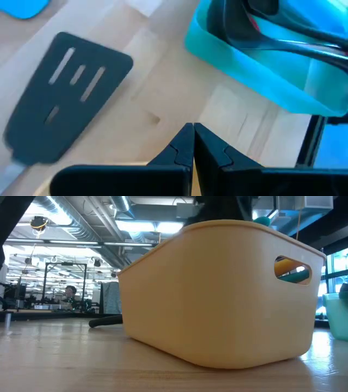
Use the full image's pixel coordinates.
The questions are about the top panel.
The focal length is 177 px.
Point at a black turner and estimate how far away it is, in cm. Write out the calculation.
Pixel: (62, 97)
Edge pixels: (23, 94), (78, 135)
Apparent span = √((78 − 23)² + (135 − 94)²) = 69 px
Physical span ≈ 7.2 cm
Distance = focal length × physical span ÷ apparent span = 177 × 7.2 ÷ 69 = 18.5 cm
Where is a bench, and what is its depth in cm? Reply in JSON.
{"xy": [162, 81], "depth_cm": 25.4}
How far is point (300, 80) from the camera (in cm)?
32.6
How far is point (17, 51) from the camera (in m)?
0.21
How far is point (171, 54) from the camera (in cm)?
26.5
